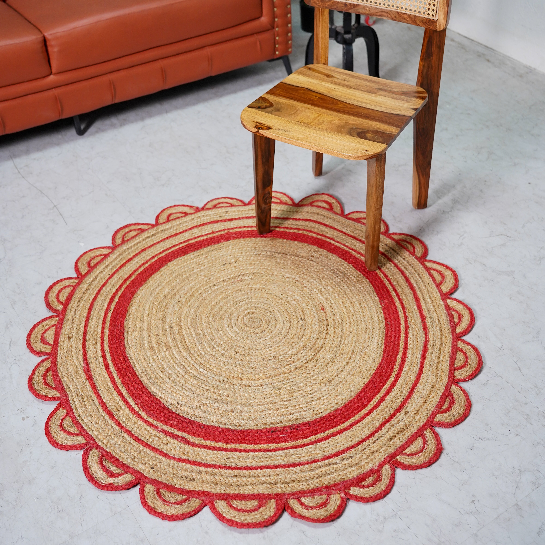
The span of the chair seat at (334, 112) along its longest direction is 1.6 ft.
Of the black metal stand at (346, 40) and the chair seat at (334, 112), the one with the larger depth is the black metal stand.
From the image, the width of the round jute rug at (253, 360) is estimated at 4.0 ft.
